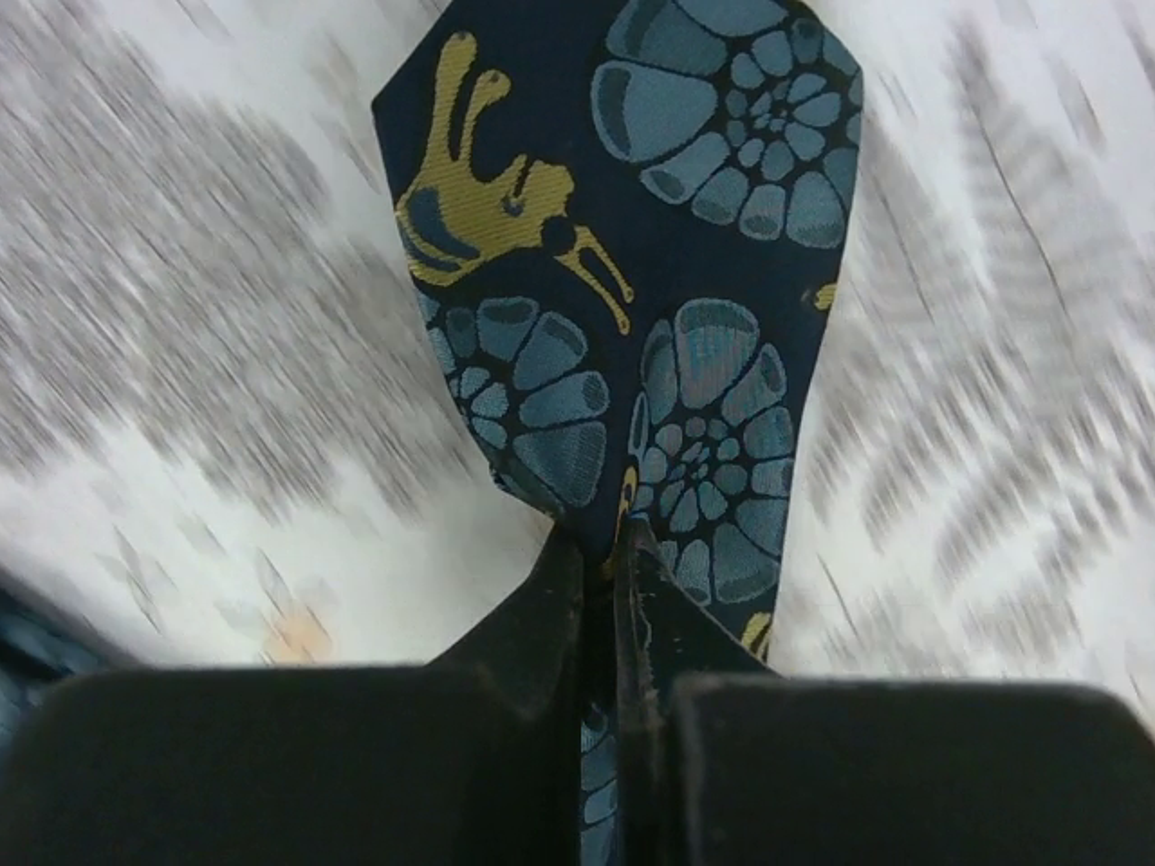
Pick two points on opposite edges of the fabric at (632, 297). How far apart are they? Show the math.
Actual size ≈ 7.3 cm
Opposite edges: (406, 253), (819, 334)
Size in pixels = √((819 − 406)² + (334 − 253)²) = 421 px
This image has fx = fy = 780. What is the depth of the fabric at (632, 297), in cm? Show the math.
Depth = focal length × actual size ÷ size in pixels = 780 × 7.3 ÷ 421 = 13.5 cm
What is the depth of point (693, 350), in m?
0.135
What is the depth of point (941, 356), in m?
0.146
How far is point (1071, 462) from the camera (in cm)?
15.2
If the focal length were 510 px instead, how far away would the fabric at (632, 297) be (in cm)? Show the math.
Depth = focal length × actual size ÷ size in pixels = 510 × 7.3 ÷ 421 = 8.8 cm
